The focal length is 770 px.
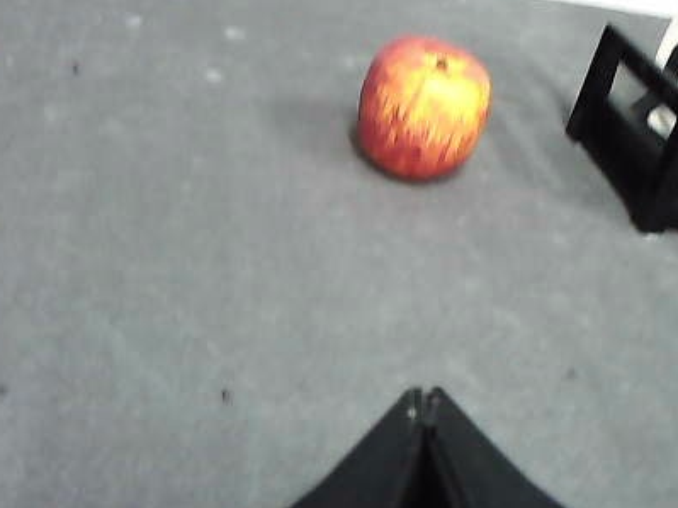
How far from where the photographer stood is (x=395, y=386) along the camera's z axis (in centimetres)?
30.3

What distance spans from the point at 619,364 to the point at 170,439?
0.631 feet

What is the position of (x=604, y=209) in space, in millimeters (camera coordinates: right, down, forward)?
(157, -26, 445)

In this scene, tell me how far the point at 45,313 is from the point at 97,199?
0.079 metres

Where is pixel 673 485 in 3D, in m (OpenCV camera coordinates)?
(0.127, 0.088, 0.282)

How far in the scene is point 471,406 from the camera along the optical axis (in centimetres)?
30.0

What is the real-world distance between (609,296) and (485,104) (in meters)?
0.121

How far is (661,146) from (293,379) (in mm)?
261

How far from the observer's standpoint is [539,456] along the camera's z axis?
28.5cm

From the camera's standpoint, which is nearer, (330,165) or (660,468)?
(660,468)

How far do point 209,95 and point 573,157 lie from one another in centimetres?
23.2

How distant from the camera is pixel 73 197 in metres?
0.366

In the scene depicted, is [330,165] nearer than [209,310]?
No

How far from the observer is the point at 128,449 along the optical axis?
0.263 metres

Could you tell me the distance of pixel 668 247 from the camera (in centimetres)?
42.3

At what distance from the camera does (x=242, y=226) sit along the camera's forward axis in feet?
1.213

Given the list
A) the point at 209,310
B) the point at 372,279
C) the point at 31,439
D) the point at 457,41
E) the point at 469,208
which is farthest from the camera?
the point at 457,41

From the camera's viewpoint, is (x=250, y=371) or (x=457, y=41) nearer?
(x=250, y=371)

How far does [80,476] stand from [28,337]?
0.066m

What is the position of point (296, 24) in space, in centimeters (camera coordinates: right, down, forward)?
(-3.1, -17.1, 58.2)

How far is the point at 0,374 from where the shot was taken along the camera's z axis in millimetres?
280

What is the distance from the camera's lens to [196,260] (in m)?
0.345

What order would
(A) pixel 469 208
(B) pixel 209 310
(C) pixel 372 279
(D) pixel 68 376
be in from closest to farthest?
(D) pixel 68 376 → (B) pixel 209 310 → (C) pixel 372 279 → (A) pixel 469 208
